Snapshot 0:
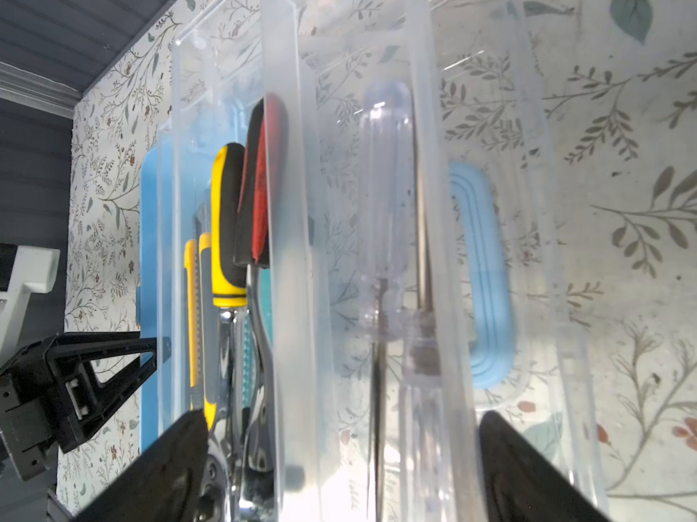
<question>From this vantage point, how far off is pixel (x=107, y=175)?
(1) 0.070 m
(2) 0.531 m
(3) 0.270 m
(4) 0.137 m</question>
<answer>(2)</answer>
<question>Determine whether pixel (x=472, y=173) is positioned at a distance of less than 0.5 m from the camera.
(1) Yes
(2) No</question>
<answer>(1)</answer>
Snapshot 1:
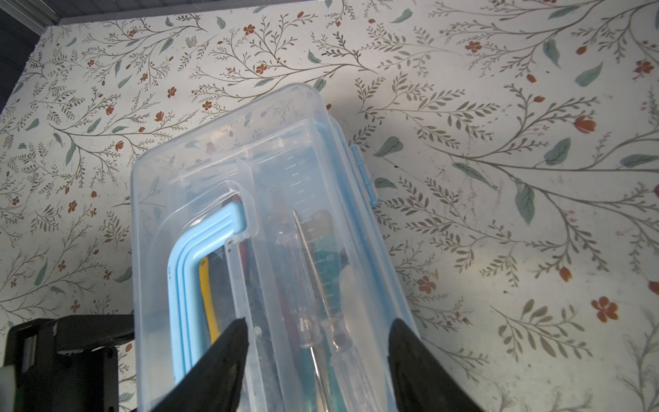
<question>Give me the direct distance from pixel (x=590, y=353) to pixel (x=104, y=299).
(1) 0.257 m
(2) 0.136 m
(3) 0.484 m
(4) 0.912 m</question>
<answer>(3)</answer>
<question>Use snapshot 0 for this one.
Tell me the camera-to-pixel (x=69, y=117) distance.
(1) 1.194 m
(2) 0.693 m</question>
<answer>(2)</answer>
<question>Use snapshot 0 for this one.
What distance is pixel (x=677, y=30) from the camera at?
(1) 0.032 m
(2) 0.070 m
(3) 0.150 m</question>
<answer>(3)</answer>
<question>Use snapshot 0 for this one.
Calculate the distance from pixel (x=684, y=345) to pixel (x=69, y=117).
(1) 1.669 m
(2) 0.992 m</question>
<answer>(2)</answer>
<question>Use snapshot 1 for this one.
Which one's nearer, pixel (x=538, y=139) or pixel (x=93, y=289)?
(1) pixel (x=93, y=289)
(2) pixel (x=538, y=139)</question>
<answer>(2)</answer>
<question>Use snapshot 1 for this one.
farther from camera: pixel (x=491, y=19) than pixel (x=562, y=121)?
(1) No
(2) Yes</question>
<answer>(2)</answer>
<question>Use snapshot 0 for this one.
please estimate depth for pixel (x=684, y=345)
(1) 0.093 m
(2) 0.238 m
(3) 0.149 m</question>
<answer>(3)</answer>
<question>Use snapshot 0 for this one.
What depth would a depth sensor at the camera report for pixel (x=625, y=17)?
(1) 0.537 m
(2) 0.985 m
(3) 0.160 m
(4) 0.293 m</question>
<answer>(3)</answer>
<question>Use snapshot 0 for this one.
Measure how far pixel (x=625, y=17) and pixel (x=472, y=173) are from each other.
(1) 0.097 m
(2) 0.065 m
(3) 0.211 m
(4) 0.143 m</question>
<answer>(1)</answer>
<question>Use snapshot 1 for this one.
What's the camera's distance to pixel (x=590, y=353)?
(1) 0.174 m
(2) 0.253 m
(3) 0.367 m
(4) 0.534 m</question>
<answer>(1)</answer>
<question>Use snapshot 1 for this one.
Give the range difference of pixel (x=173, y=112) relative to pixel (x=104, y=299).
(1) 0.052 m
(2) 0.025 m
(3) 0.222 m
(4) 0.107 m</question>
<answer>(1)</answer>
